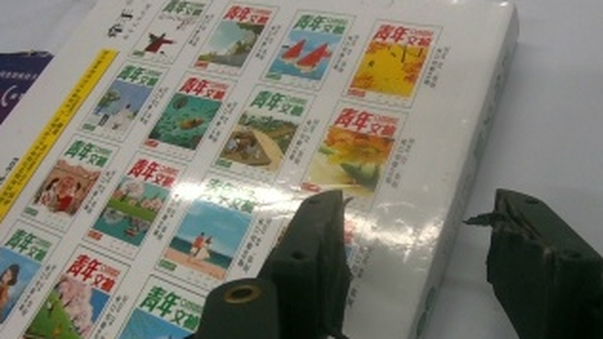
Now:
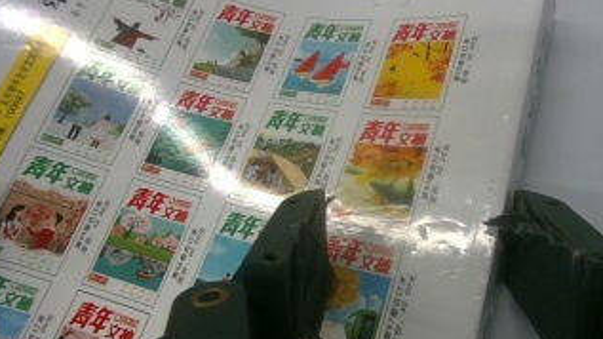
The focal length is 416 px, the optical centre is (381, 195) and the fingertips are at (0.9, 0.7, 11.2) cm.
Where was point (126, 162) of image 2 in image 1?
[134, 139]
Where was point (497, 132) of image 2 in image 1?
[456, 133]
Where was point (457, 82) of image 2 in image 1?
[427, 86]
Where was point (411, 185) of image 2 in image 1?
[377, 170]
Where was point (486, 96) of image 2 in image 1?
[450, 101]
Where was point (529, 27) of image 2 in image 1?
[493, 46]
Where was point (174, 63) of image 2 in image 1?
[184, 58]
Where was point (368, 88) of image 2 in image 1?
[346, 78]
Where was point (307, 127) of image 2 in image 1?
[287, 107]
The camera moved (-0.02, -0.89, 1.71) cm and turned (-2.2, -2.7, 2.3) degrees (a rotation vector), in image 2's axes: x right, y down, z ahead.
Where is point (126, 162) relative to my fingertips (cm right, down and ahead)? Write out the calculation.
Match in image 1: (134, 139)
Lens distortion: small
Corrected for the turn = (134, 139) rotated by (2.2, 2.7, -2.3) degrees = (156, 134)
Shift in x = 156 - 126 = 30 px
Pixels from centre = 156 - 381 = -225 px
Depth = (focal length · move right - pixels from centre · move ahead) / shift = (416 · (-0.02) - (-225) · 1.71) / 30 = (-8.32 - (-384.75)) / 30 = 376.43 / 30 = 12.5 cm
Right of the camera = (x - centre x) · depth / focal length = (126 - 381) · 12.5 / 416 = -7.7 cm
Down from the camera = (y - centre y) · depth / focal length = (162 - 195) · 12.5 / 416 = -1.0 cm
From the fingertips = (right, down, depth) - fingertips = (-7.7, -1.0, 12.5) - (0.9, 0.7, 11.2) = (-8.6, -1.7, 1.3) cm
If I closed now, would that point be between the fingertips? no
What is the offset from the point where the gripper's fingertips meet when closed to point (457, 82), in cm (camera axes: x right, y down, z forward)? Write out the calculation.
Match in image 1: (427, 86)
Lens distortion: small, but there's too little parallax to triangulate reliably
Estimated depth ≈ 11.0 cm
Right of the camera = (x - centre x) · depth / focal length = (457 - 381) · 11.0 / 416 = 2.0 cm
Down from the camera = (y - centre y) · depth / focal length = (82 - 195) · 11.0 / 416 = -3.0 cm
From the fingertips = (right, down, depth) - fingertips = (2.0, -3.0, 11.0) - (0.9, 0.7, 11.2) = (1.1, -3.7, -0.2) cm
If I closed now, would that point be between the fingertips? no
